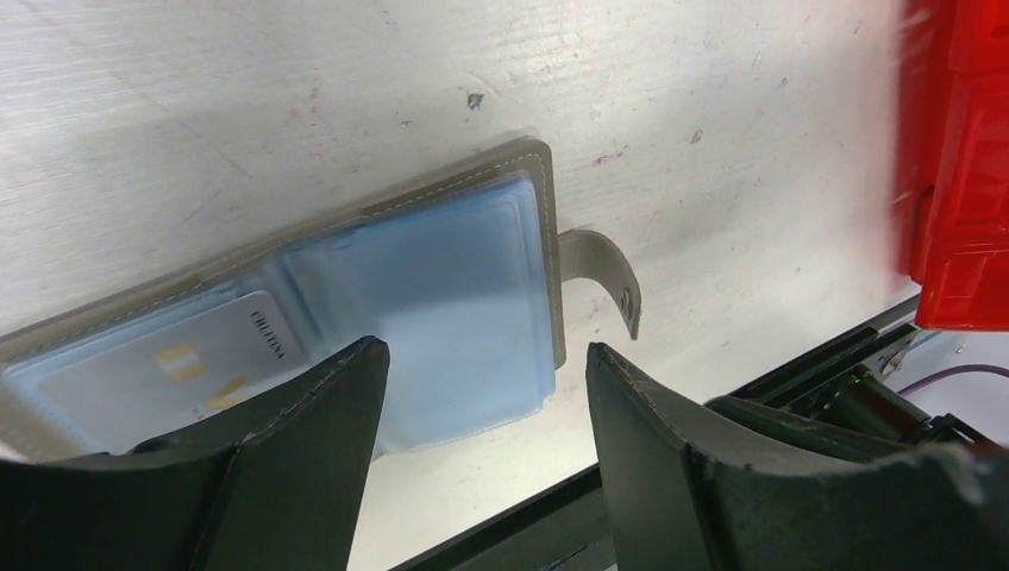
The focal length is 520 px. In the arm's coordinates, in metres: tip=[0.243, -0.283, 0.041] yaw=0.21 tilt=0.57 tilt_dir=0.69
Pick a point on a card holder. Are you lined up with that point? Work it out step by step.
Card holder: pixel (428, 268)
Going straight down, the gripper lands at: (457, 316)
Gap right in the picture ≈ -0.008 m
Gap up in the picture ≈ 0.020 m
Picture right, in the arm's axes = (cos(yaw), sin(yaw)) = (cos(0.21), sin(0.21)) = (0.978, 0.208)
Picture up, in the arm's axes = (-sin(yaw), cos(yaw)) = (-0.208, 0.978)
Move = gap right × picture right + gap up × picture up = -0.008 × (0.978, 0.208) + 0.020 × (-0.208, 0.978) = (-0.012, 0.018) m
Goal = tip + move = (0.243, -0.283) + (-0.012, 0.018) = (0.231, -0.265) m
Distance to move = √((-0.012)² + 0.018²) = 0.022 m
Lined up (within 0.02 m)? 0.022 ≥ 0.02, so no
